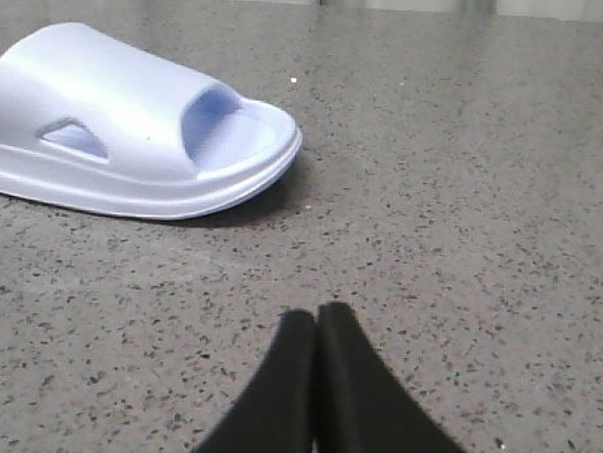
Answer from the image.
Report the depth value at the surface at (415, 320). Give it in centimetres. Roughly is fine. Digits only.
23

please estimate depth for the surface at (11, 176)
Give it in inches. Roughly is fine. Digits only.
11

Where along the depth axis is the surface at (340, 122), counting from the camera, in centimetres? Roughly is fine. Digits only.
37

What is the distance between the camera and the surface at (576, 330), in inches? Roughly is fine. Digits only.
9

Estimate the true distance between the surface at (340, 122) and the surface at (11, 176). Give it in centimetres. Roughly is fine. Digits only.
18

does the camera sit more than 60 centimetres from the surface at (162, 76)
no

